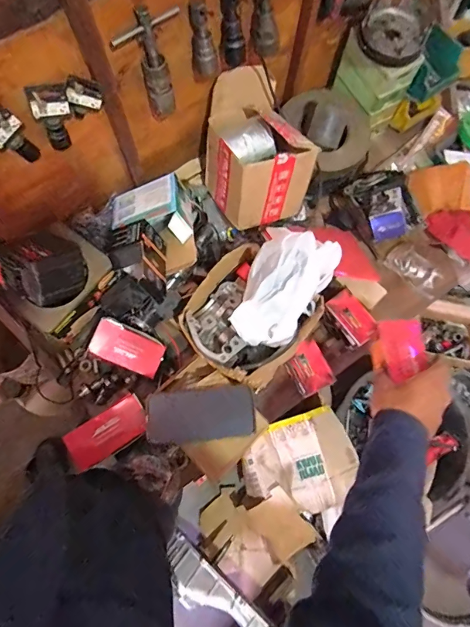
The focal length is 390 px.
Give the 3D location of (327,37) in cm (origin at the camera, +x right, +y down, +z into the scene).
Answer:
(19.3, -57.9, 81.5)

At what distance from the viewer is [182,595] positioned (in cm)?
113.8

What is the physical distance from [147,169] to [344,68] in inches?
18.32

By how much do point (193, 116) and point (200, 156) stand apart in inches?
4.63

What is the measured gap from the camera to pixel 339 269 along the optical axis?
0.848 meters

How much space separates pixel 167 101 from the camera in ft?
2.055

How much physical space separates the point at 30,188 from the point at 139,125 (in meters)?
0.219

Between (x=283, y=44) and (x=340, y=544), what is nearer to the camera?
(x=340, y=544)

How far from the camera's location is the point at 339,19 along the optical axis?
2.596 ft

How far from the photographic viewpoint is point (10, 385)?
1.071 m

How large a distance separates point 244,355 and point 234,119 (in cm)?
47.4

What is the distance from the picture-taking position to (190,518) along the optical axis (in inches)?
53.25

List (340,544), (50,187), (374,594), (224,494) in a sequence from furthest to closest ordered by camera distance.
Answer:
(224,494) > (50,187) > (340,544) > (374,594)

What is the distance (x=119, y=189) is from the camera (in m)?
0.787

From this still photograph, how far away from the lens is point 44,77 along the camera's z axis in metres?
0.515

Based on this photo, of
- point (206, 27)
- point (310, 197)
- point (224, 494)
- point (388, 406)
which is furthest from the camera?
point (224, 494)

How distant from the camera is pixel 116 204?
0.803m

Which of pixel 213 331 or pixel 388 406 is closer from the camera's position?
pixel 388 406

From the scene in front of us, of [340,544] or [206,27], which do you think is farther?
[206,27]

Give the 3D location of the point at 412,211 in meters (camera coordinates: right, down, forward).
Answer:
(0.381, -0.218, 0.833)

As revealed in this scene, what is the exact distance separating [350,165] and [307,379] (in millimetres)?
455

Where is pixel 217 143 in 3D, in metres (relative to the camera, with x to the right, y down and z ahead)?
(-0.034, -0.323, 0.739)

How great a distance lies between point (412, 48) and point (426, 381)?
2.038ft
